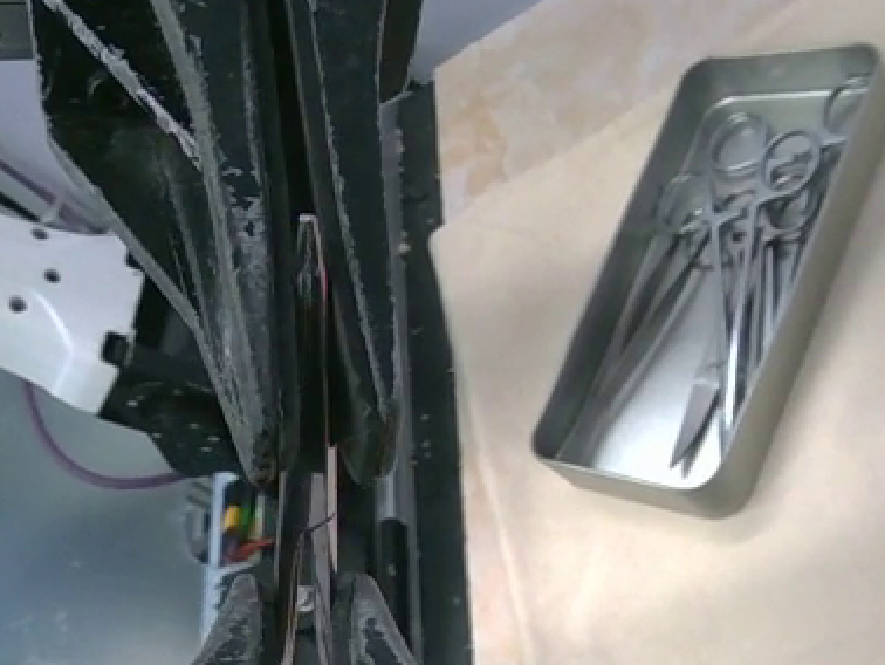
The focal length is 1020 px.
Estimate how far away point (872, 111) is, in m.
0.400
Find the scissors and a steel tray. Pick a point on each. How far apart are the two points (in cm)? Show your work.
Scissors: at (736, 218), depth ≈ 43.3 cm
Steel tray: at (642, 474), depth ≈ 42.0 cm
Offset across the image ≈ 11.8 cm
Depth offset = 43.3 - 42.0 = 1.3 cm
Total distance = sqrt(offset across the image^2 + depth offset^2) = sqrt(11.8^2 + 1.3^2) = 11.9 cm
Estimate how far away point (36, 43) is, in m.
0.149
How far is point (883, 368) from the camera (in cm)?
37.2
